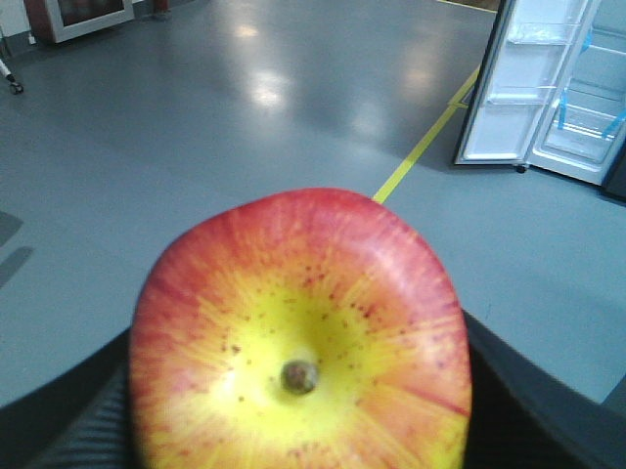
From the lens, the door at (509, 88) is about 2138 millimeters away.
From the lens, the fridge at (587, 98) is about 2524 millimeters away.
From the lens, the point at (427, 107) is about 2995 millimeters away.
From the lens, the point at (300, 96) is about 3007 millimeters away.
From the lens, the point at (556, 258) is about 1950 millimeters away.
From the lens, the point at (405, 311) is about 87 millimeters away.
